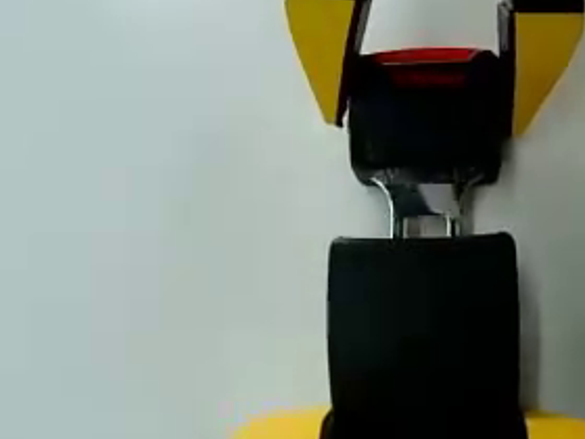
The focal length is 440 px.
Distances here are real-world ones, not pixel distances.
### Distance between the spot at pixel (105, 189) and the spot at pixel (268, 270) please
9.9 centimetres

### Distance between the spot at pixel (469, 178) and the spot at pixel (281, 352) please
8.6 centimetres

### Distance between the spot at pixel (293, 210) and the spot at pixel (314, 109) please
4.2 centimetres

